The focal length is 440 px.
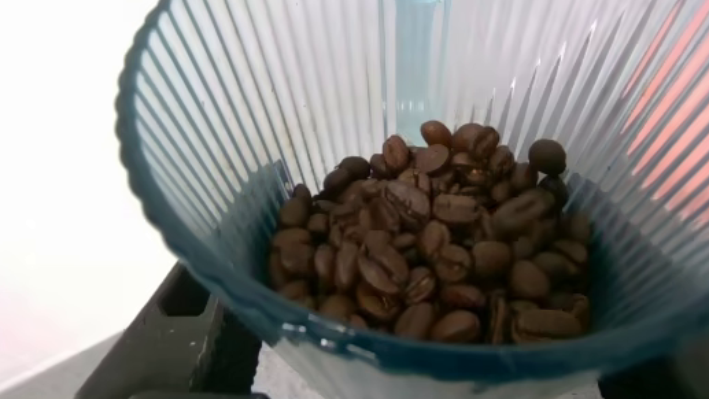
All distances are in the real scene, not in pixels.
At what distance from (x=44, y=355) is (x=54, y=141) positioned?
0.46m

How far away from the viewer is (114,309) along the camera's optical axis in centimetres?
52.8

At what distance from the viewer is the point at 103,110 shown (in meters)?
0.30

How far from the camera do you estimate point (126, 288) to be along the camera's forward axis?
0.49 meters

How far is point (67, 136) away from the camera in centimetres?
31.8

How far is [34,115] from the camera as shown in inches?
11.93

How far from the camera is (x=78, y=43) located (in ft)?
0.86

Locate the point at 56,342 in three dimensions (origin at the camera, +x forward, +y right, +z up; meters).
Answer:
(0.595, -0.389, -0.187)

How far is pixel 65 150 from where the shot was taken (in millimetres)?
327

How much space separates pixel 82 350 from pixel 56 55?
489 mm

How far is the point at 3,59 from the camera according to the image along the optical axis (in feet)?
0.88

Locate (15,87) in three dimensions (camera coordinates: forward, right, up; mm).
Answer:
(285, -210, 70)
